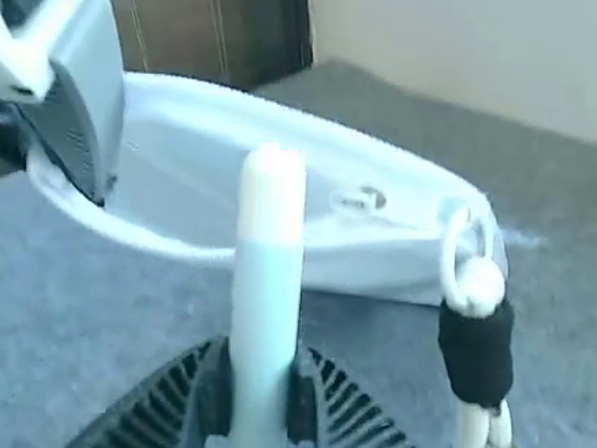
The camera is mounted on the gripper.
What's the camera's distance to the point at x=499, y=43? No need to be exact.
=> 52 cm
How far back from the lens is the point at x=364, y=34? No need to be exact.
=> 67 cm
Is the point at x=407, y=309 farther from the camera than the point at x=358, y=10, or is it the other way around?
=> The point at x=358, y=10
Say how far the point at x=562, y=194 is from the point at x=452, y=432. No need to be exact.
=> 22 cm
